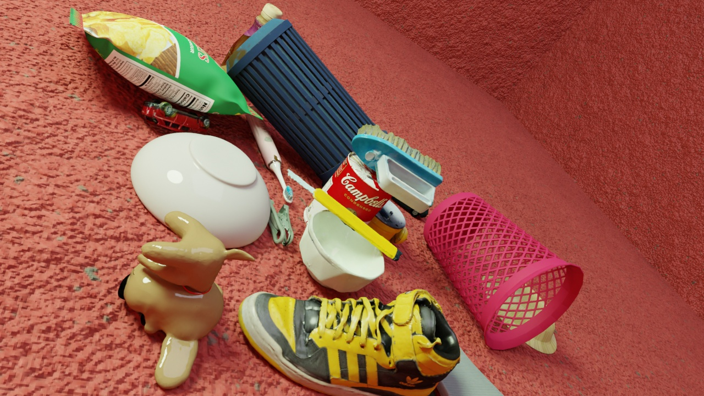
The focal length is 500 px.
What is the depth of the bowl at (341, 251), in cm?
65.6
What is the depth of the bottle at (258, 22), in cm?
87.4
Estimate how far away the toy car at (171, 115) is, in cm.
68.6
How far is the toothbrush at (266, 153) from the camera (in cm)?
79.5
